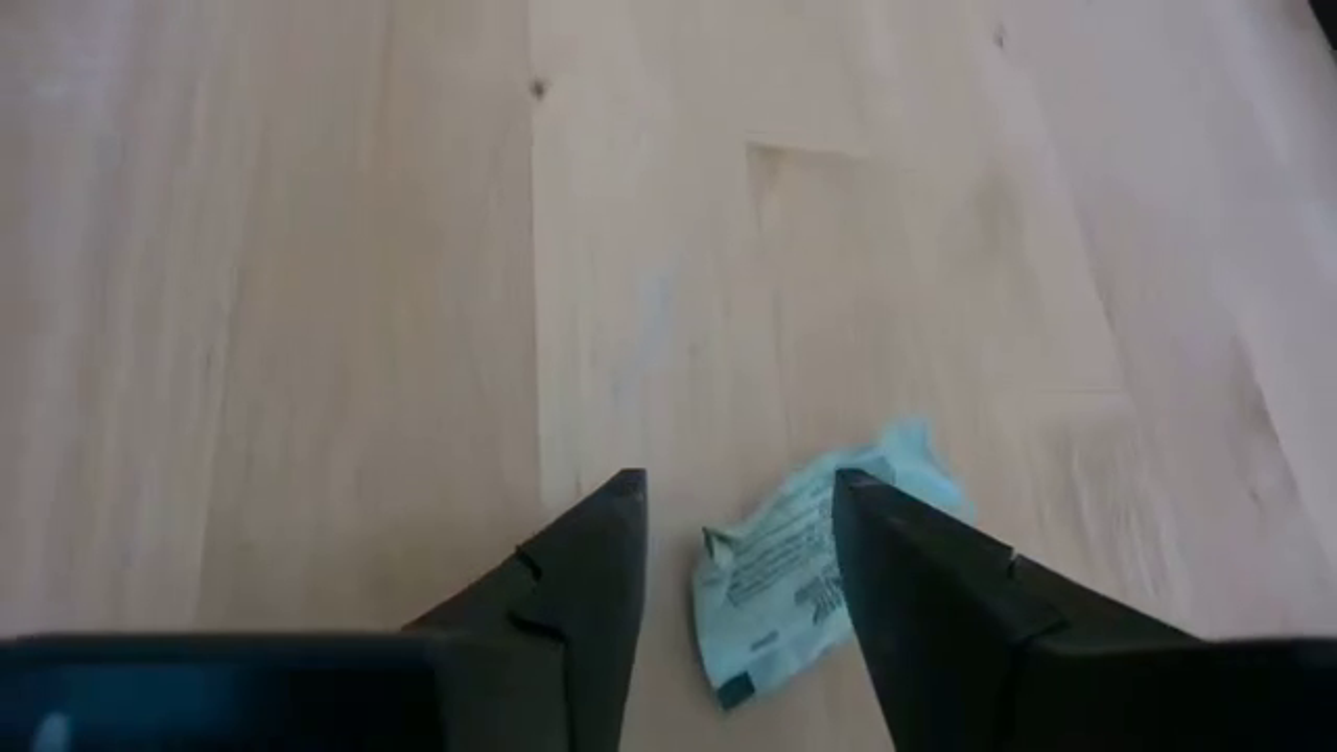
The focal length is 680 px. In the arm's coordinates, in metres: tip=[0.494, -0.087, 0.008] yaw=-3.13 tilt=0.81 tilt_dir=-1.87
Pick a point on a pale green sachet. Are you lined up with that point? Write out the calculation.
Pale green sachet: pixel (805, 575)
Spot straight below the gripper: (710, 510)
Offset right in the picture ≈ 0.018 m
Offset up in the picture ≈ -0.011 m
Picture right, in the arm's axes = (cos(yaw), sin(yaw)) = (cos(-3.13), sin(-3.13)) = (-1.000, -0.012)
Picture up, in the arm's axes = (-sin(yaw), cos(yaw)) = (0.012, -1.000)
Move = offset right × picture right + offset up × picture up = 0.018 × (-1.000, -0.012) + (-0.011) × (0.012, -1.000) = (-0.018, 0.011) m
New position = tip + move = (0.494, -0.087) + (-0.018, 0.011) = (0.476, -0.076) m
Distance to move = √((-0.018)² + 0.011²) = 0.021 m
Lined up (within 0.02 m)? 0.021 ≥ 0.02, so no
